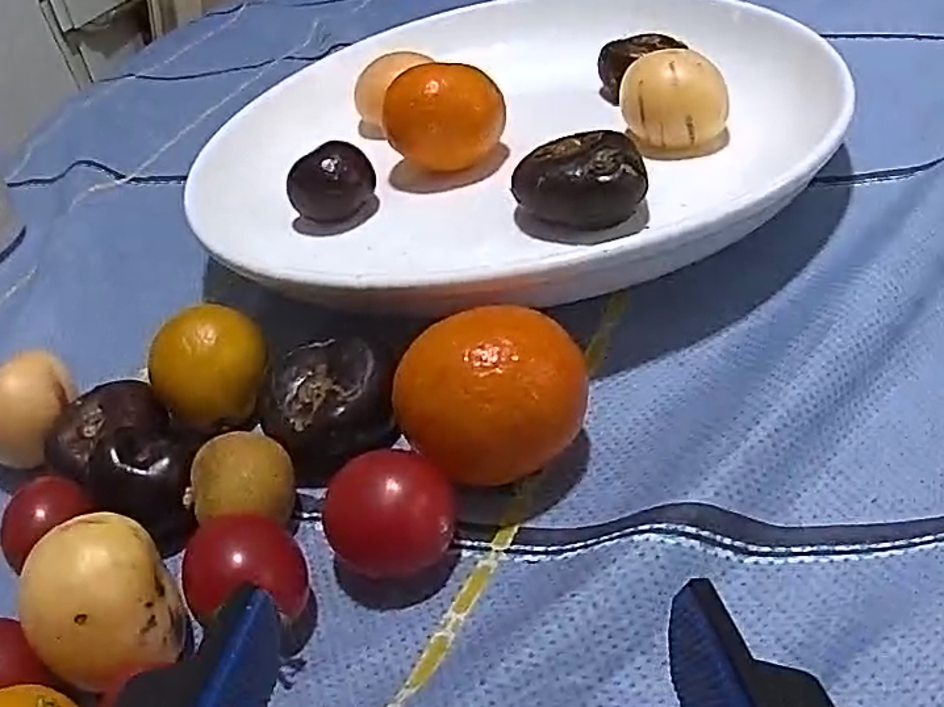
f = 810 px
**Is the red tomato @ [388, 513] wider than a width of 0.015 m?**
Yes

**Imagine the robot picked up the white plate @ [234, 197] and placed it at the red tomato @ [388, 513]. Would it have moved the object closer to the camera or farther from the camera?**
Closer

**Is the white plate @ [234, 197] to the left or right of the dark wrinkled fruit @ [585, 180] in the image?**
Left

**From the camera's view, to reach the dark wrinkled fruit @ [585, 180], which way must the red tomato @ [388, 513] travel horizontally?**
Right

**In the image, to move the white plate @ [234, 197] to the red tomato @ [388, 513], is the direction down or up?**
Down

